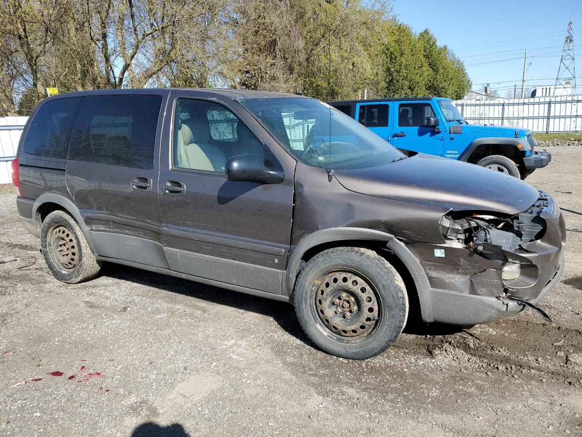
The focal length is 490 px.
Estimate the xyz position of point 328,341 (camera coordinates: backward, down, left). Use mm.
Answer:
(-3486, 880, -269)

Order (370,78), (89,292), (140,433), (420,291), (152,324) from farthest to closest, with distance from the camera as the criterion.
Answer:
(370,78)
(89,292)
(152,324)
(420,291)
(140,433)

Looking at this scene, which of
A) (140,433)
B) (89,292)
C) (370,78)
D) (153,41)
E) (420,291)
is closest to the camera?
(140,433)

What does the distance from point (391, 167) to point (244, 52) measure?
603 inches

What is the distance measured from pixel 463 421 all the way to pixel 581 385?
901 millimetres

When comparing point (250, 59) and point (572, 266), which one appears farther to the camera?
point (250, 59)

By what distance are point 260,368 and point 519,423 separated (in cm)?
164

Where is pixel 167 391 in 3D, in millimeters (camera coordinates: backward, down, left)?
(-3125, 1113, 797)

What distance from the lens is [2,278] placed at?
5371 mm

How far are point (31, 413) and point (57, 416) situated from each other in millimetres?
183

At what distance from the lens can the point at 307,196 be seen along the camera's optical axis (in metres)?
3.47

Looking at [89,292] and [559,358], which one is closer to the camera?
[559,358]

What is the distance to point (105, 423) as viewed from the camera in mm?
2830

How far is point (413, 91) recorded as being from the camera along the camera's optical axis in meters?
39.6

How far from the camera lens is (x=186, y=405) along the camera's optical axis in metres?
2.97

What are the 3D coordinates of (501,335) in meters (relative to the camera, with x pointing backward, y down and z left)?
(-3.76, 0.90, -1.63)

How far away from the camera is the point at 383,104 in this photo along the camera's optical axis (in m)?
10.6

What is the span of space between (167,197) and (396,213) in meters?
1.93

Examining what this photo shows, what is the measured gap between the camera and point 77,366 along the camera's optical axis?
3.47 m

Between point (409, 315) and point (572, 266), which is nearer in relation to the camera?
point (409, 315)

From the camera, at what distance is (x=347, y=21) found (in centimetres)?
2281

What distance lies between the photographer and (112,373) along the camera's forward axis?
11.0 feet

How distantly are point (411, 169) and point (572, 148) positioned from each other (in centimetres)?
1932
